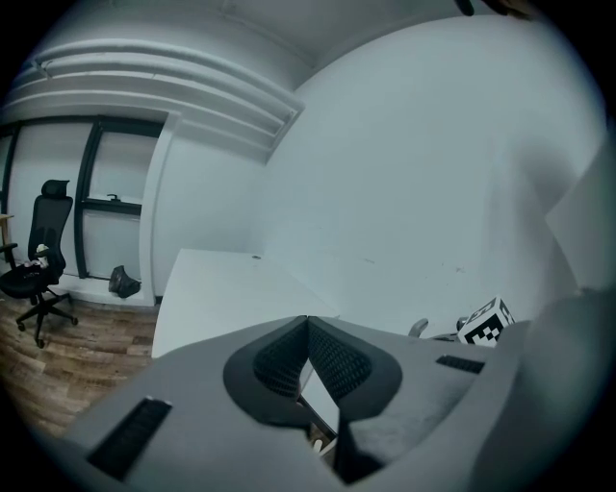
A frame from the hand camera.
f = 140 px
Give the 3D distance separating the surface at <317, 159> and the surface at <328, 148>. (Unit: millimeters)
About 96 mm.
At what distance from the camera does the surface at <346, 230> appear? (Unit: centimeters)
It's 58.3 cm away.
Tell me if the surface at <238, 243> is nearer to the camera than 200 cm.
yes
